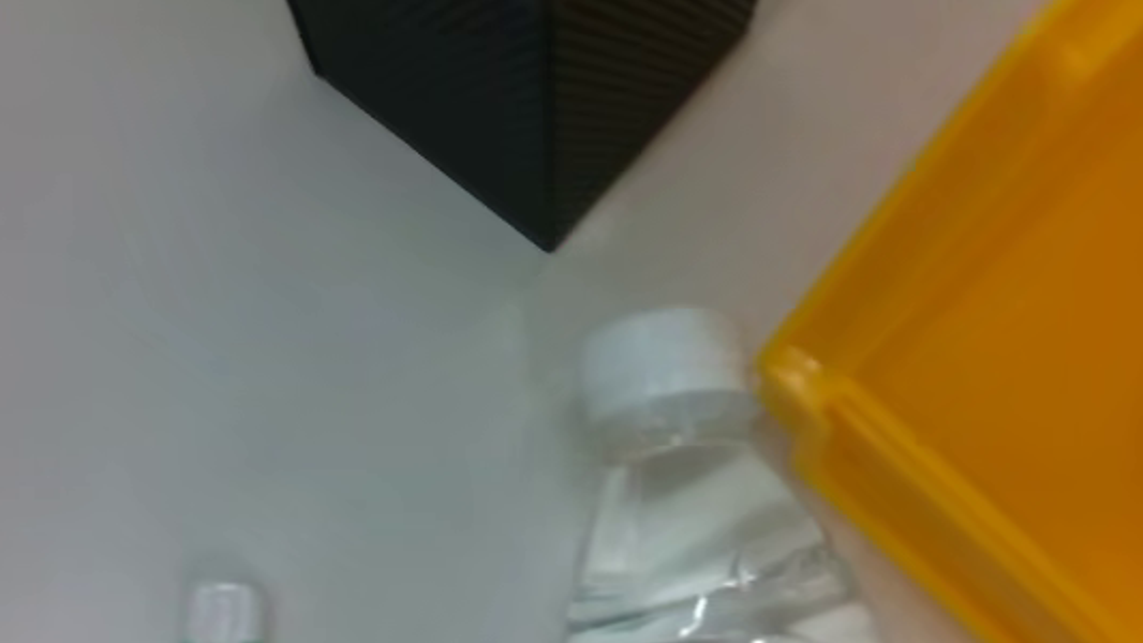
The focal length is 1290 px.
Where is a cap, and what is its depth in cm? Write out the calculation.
Pixel: (672, 352)
Edges: (583, 373), (740, 349)
Span in pixels = √((740 - 583)² + (373 - 349)²) = 159 px
Physical span ≈ 2.9 cm
Depth = focal length × physical span / span in pixels = 1290 × 2.9 / 159 = 23.5 cm
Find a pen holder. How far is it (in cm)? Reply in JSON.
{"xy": [526, 35], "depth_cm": 19.9}
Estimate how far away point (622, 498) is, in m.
0.242
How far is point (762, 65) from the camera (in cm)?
29.2
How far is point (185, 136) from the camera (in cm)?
29.0
